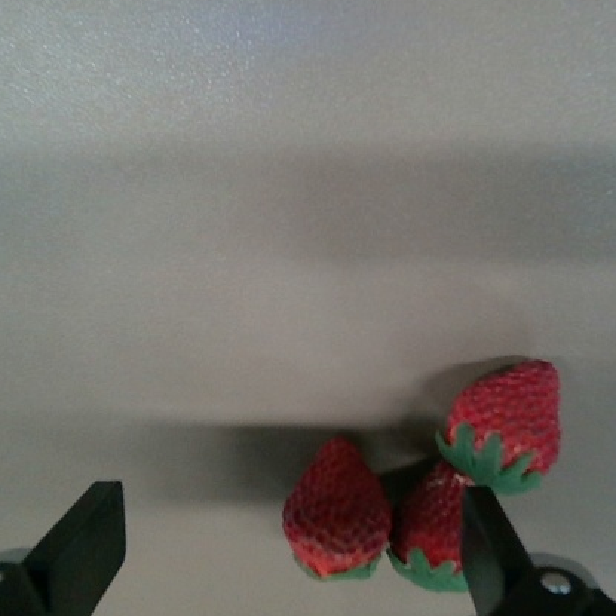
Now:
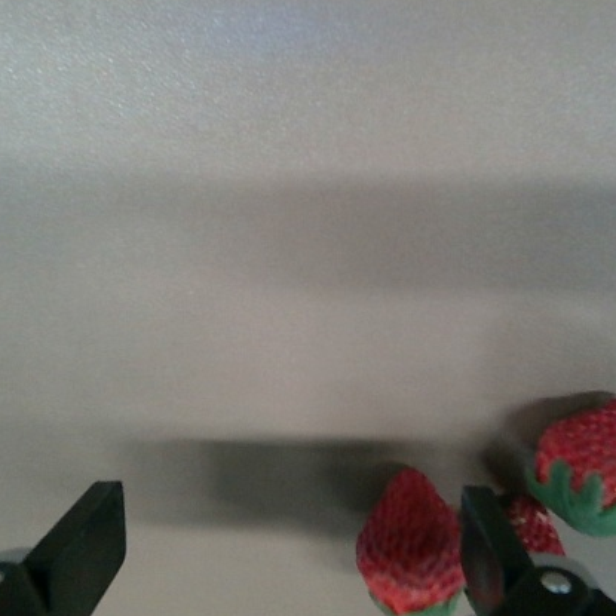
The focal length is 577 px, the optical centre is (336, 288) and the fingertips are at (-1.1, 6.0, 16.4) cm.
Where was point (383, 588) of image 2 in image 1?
[308, 552]
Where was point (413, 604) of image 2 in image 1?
[336, 567]
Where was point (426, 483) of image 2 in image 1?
[352, 451]
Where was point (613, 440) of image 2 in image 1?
[516, 401]
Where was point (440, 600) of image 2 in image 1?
[361, 563]
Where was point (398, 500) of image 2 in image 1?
[327, 469]
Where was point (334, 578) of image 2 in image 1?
[276, 546]
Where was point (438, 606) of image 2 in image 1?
[359, 568]
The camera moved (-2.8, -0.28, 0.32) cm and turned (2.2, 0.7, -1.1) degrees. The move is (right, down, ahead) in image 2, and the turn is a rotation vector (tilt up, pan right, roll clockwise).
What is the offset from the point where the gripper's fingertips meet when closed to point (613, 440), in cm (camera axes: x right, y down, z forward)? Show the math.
Match in image 1: (516, 401)
Lens distortion: small
Corrected for the turn = (516, 401) rotated by (-2.2, -0.7, 1.1) degrees = (507, 427)
Disparity in x = 507 - 613 = -106 px
Pixels from centre = 507 - 336 = 171 px
Depth = (focal length * move right - pixels from centre * move ahead) / disparity = (577 * (-2.8) - 171 * 0.32) / (-106) = (-1615.6 - 54.72) / (-106) = -1670.32 / (-106) = 15.8 cm
Right of the camera = (x - centre x) * depth / focal length = (613 - 336) * 15.8 / 577 = 7.6 cm
Down from the camera = (y - centre y) * depth / focal length = (440 - 288) * 15.8 / 577 = 4.2 cm
Offset = (right, down, depth) - fingertips = (7.6, 4.2, 15.8) - (-1.1, 6.0, 16.4) = (8.7, -1.8, -0.6) cm
Would the fingertips close on that exact spot? no
